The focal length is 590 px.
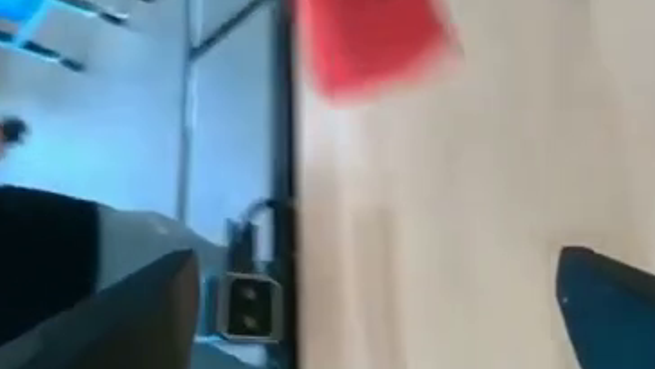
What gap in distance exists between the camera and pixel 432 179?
1.109 ft

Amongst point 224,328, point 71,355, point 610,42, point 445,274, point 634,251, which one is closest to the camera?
point 71,355

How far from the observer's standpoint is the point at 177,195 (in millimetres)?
2355

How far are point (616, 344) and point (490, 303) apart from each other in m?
0.215

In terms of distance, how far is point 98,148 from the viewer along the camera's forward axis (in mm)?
3083

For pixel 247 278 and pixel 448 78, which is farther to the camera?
pixel 247 278

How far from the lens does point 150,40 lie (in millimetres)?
2858

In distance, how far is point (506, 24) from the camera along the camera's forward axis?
31.8 centimetres

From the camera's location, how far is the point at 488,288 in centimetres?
29.7

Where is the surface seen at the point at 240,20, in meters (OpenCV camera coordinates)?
(-0.338, -0.635, 2.235)

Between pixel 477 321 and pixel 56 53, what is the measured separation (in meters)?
3.952

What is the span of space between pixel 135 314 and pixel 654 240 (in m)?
0.232

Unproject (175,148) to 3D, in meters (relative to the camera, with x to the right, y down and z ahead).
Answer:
(-0.636, -0.152, 2.430)

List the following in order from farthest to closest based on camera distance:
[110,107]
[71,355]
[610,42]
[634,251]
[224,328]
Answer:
[110,107] → [224,328] → [610,42] → [634,251] → [71,355]

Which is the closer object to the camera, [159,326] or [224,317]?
[159,326]

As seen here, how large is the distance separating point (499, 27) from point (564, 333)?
16.6cm

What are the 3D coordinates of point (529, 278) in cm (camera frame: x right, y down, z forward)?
(9.8, 4.5, 28.2)

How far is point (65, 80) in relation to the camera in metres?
3.736

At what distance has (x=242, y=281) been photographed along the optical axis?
0.388 meters

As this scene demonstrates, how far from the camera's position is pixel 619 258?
25.1 centimetres

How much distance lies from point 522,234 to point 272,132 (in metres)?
0.238

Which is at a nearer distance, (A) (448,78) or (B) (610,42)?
(B) (610,42)

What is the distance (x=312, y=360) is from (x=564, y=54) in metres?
0.242
